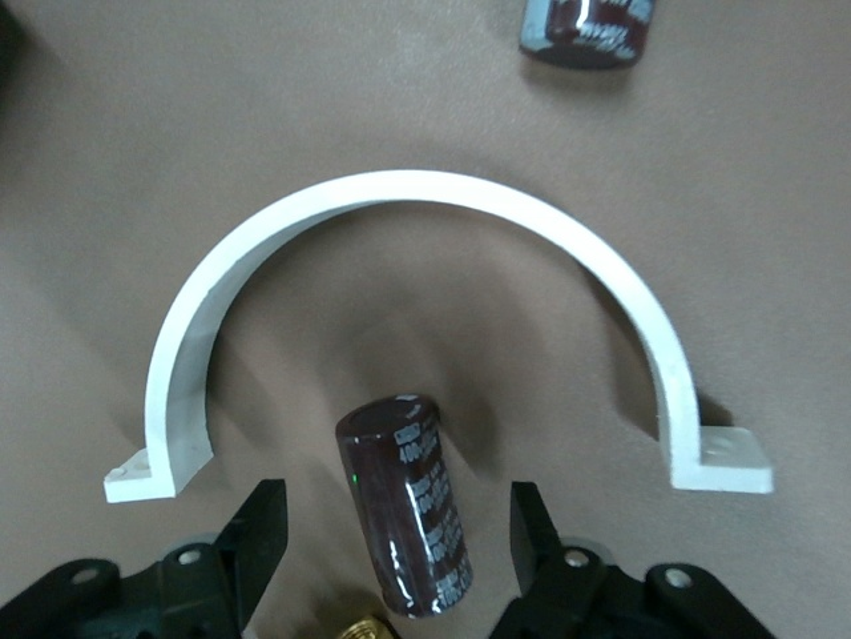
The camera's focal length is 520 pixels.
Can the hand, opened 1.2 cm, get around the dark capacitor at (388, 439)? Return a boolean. false
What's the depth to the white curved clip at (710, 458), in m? 0.140 m or so.
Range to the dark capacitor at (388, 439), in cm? About 14.6 cm from the camera.
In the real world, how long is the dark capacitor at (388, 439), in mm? Around 66 mm, longest side.
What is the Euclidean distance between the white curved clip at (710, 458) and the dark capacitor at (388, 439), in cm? 8.9 cm
